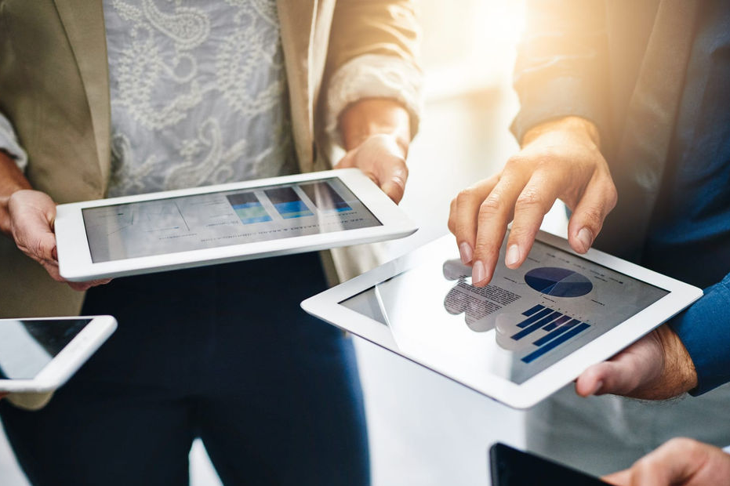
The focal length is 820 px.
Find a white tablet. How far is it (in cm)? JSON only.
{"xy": [506, 313], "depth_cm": 58.0}
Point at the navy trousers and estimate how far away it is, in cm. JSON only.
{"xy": [219, 399], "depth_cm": 72.9}
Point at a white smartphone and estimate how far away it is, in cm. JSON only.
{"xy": [16, 352], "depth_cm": 55.1}
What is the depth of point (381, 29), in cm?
76.0
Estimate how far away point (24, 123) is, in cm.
68.5
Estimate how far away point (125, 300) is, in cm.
69.3
